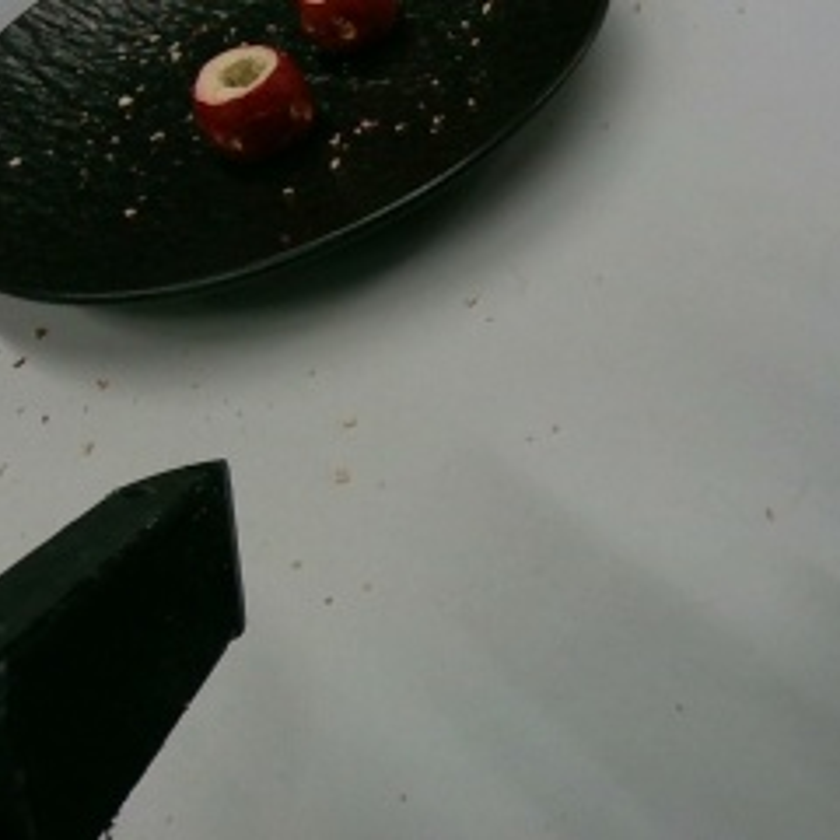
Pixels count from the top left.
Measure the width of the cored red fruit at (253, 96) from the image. 0.030 m
